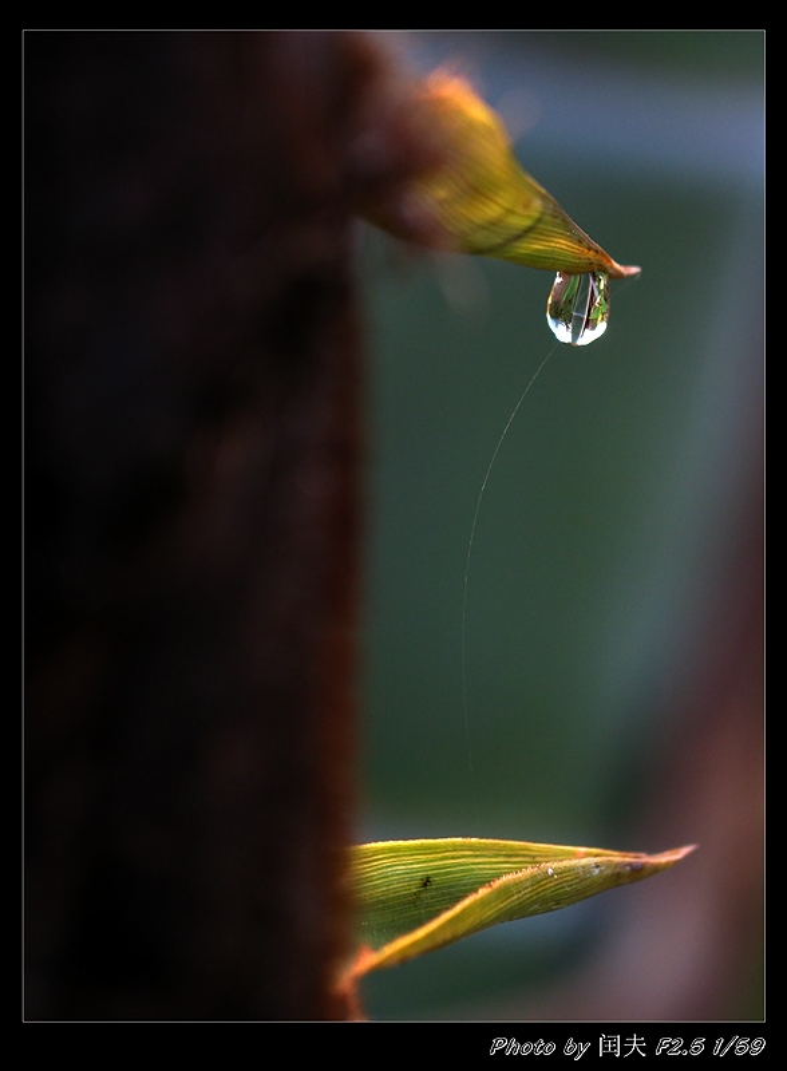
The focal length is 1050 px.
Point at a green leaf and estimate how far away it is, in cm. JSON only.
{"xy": [471, 889], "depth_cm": 6.2}
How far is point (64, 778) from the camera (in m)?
0.055
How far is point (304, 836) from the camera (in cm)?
5.9
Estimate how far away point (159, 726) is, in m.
0.056
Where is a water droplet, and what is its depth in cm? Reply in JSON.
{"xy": [578, 307], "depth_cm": 7.5}
